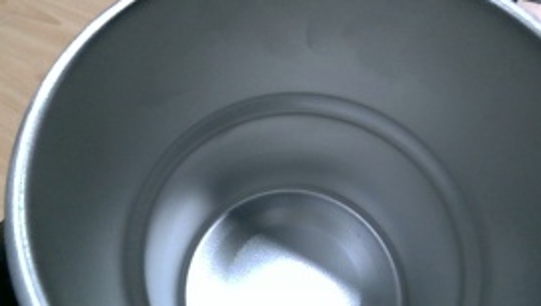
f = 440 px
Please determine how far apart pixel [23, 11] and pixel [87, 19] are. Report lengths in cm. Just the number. 6.5
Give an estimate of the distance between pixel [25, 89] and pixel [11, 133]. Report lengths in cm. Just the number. 4.2
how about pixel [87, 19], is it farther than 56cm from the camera No
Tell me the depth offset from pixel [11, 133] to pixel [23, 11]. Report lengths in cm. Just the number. 8.3
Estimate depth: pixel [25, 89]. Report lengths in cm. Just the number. 31.2
